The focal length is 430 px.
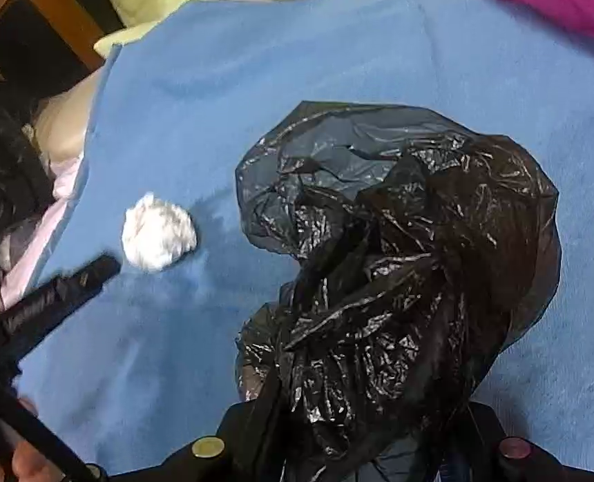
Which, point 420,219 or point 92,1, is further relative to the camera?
point 92,1

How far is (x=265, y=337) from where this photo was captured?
0.118 m

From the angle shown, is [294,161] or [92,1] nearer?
[294,161]

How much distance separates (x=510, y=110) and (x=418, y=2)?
21.6cm

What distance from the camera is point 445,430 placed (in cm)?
8.5

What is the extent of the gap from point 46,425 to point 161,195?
24.0 cm

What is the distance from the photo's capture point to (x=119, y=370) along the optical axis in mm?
284

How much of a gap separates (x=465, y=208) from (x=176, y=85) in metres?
0.512

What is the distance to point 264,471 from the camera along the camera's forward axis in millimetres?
75

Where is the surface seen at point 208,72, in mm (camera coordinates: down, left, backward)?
(-209, 116, -496)

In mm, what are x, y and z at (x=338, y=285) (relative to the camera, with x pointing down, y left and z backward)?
(10, -9, -93)

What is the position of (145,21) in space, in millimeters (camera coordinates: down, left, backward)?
(-531, 385, -889)

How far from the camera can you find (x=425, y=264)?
0.082 metres

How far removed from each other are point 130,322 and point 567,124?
32.7 centimetres

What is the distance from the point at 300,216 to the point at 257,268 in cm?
16.4

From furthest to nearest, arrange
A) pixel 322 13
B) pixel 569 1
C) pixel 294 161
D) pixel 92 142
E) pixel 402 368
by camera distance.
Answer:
pixel 92 142, pixel 322 13, pixel 569 1, pixel 294 161, pixel 402 368

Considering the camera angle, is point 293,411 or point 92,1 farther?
point 92,1

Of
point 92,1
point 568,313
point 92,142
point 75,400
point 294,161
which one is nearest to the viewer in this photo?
point 294,161

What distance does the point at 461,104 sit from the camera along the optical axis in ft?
0.799

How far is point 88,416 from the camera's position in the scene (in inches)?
10.81

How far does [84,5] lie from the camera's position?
2.617 feet

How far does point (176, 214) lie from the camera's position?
323 millimetres
